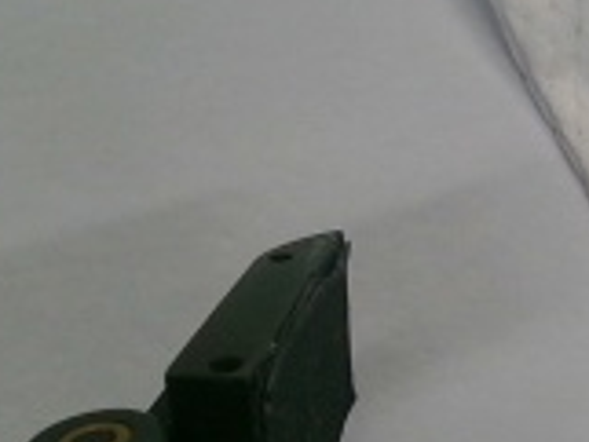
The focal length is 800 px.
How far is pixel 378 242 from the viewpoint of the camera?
145mm

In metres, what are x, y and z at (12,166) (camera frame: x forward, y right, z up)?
(0.141, -0.043, 0.008)

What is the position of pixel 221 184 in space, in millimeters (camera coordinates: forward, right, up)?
(145, -12, 6)

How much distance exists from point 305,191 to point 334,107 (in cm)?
1.9

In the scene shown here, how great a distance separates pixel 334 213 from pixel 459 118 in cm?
3.4

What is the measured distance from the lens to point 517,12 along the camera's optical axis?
0.548ft

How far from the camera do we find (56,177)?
141 mm

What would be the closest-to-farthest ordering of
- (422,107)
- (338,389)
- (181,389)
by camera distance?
1. (181,389)
2. (338,389)
3. (422,107)

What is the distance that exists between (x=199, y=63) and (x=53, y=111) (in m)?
0.03

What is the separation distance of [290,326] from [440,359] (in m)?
0.07

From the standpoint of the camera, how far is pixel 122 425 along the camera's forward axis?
74mm

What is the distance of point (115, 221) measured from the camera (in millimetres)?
139

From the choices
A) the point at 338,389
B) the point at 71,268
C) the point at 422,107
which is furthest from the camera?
the point at 422,107

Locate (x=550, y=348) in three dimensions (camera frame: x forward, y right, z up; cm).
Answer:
(14.2, 4.7, -2.4)

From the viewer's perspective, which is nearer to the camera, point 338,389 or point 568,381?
point 338,389

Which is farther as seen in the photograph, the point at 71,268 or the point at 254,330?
the point at 71,268

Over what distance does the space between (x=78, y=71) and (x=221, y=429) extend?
93mm

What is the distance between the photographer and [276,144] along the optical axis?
0.490 ft

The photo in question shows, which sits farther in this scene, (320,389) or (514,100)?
(514,100)

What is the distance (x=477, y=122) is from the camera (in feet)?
0.52

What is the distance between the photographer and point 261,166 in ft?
0.48

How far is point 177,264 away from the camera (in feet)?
0.45
